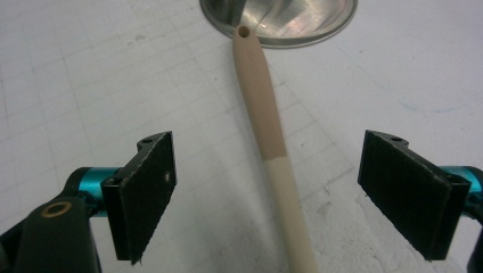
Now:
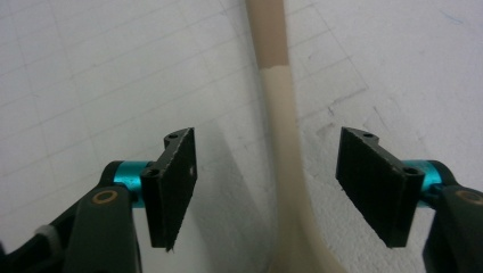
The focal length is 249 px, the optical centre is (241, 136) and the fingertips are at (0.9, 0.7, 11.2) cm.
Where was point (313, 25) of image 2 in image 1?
[302, 118]
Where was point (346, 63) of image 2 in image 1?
[333, 147]
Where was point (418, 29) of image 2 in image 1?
[385, 116]
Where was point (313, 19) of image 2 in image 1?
[301, 113]
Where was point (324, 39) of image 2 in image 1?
[312, 129]
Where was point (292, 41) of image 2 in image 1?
[286, 132]
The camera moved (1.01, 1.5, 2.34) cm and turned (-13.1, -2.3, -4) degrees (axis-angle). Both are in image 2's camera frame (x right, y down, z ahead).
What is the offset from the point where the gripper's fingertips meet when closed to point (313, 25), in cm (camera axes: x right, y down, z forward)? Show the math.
Match in image 1: (302, 118)
Lens distortion: small
Without the rotation = (302, 118) rotated by (13.1, 2.3, 4) degrees = (319, 63)
Shift in y = 63 − 25 = 38 px
Pixels from centre = 63 − 136 = -73 px
Depth = (focal length × move down − pixels from centre × move ahead) / shift = (249 × 1.5 − (-73) × 2.34) / 38 = (373.5 − (-170.82)) / 38 = 544.32 / 38 = 14.3 cm
Right of the camera = (x − centre x) × depth / focal length = (313 − 241) × 14.3 / 249 = 4.1 cm
Down from the camera = (y − centre y) × depth / focal length = (25 − 136) × 14.3 / 249 = -6.4 cm
From the fingertips = (right, down, depth) − fingertips = (4.1, -6.4, 14.3) − (0.9, 0.7, 11.2) = (3.2, -7.1, 3.1) cm
Between the fingers? no
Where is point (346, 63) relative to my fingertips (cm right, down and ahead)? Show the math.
Match in image 1: (333, 147)
Lens distortion: small
Without the rotation = (333, 147) rotated by (13.1, 2.3, 4) degrees = (347, 96)
Shift in y = 96 − 63 = 33 px
Pixels from centre = 96 − 136 = -40 px
Depth = (focal length × move down − pixels from centre × move ahead) / shift = (249 × 1.5 − (-40) × 2.34) / 33 = (373.5 − (-93.6)) / 33 = 467.1 / 33 = 14.2 cm
Right of the camera = (x − centre x) × depth / focal length = (346 − 241) × 14.2 / 249 = 6.0 cm
Down from the camera = (y − centre y) × depth / focal length = (63 − 136) × 14.2 / 249 = -4.2 cm
From the fingertips = (right, down, depth) − fingertips = (6.0, -4.2, 14.2) − (0.9, 0.7, 11.2) = (5.1, -4.9, 3.0) cm
Between the fingers? no
